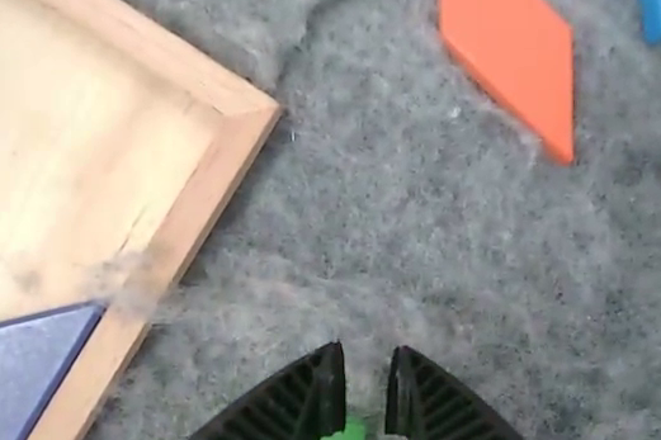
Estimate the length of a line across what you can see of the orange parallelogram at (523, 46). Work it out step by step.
Real size ~ 2.8 cm
Edges: (481, 88), (557, 13)
Size in the image = sqrt((557 - 481)**2 + (88 - 13)**2) = 107 px
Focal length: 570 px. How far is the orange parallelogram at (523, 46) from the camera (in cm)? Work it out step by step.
Depth = focal length * real size / size in the image = 570 * 2.8 / 107 = 14.9 cm
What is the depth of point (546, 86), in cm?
15.5
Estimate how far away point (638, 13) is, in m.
0.164
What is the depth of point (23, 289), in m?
0.146
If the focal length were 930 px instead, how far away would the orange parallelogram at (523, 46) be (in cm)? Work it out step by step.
Depth = focal length * real size / size in the image = 930 * 2.8 / 107 = 24.3 cm
